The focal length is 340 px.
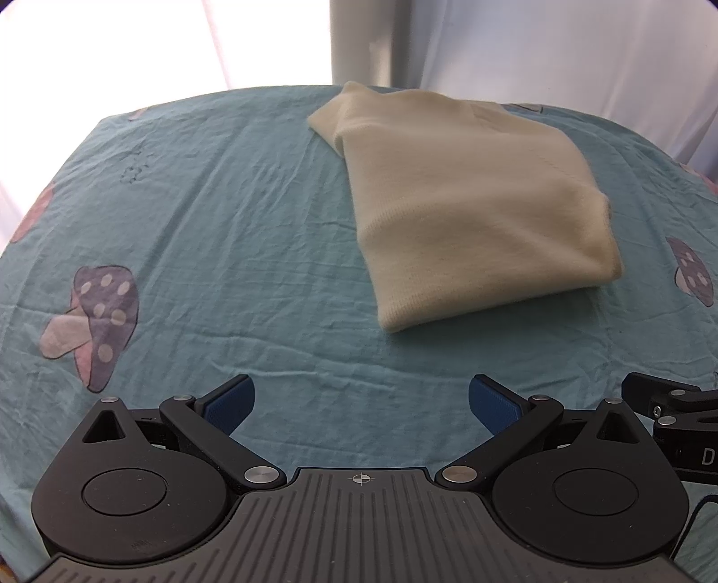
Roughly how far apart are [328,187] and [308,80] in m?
0.281

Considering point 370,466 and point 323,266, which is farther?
point 323,266

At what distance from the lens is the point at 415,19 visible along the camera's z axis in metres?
0.348

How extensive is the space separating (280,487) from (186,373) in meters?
0.180

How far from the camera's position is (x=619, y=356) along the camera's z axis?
19.2 cm

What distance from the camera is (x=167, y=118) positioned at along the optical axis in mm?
386

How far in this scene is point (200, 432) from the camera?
74 millimetres

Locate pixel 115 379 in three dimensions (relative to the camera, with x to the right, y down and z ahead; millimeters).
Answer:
(-185, 63, 199)

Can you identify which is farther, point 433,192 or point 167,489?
point 433,192

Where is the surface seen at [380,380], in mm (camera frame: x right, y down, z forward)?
(12, 51, 198)

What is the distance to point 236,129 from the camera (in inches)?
13.79

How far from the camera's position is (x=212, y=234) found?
266mm

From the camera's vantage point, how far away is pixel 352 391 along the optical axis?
0.196 metres

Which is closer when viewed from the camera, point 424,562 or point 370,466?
point 424,562

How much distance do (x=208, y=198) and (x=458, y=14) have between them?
0.413 m

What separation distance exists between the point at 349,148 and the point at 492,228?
4.88 inches

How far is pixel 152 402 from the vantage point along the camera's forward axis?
0.631 ft

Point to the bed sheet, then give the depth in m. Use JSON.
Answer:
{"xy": [216, 215], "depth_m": 0.277}
